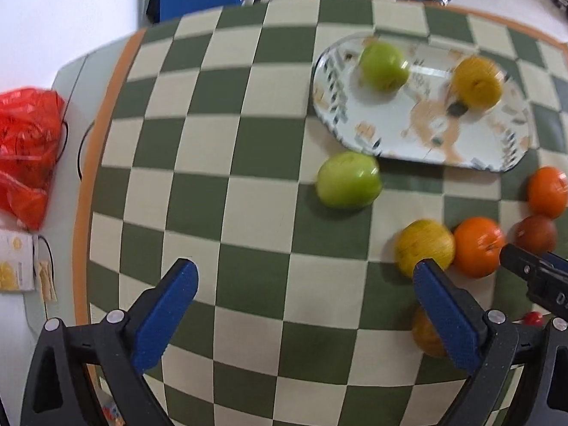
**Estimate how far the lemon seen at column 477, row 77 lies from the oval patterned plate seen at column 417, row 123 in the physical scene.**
Around 90 millimetres

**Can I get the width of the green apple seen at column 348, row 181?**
Around 58 millimetres

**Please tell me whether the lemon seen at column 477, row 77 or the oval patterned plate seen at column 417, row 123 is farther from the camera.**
The oval patterned plate

